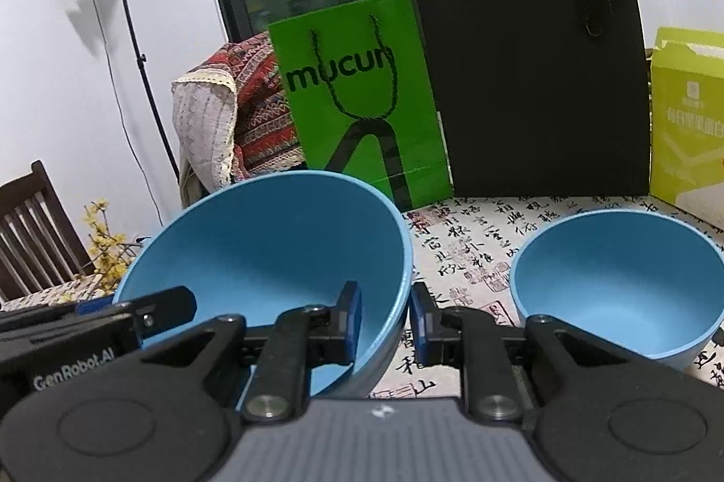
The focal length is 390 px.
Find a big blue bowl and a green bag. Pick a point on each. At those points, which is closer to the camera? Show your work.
Big blue bowl: pixel (270, 244), depth ≈ 21.1 cm
Green bag: pixel (355, 78), depth ≈ 45.4 cm
Depths: 21.1 < 45.4
Answer: big blue bowl
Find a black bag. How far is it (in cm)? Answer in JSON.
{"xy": [534, 42], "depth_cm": 39.4}
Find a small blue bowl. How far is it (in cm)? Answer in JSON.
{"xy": [639, 280], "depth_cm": 26.1}
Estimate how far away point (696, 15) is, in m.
1.717
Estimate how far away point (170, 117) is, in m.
1.581
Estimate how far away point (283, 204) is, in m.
0.206
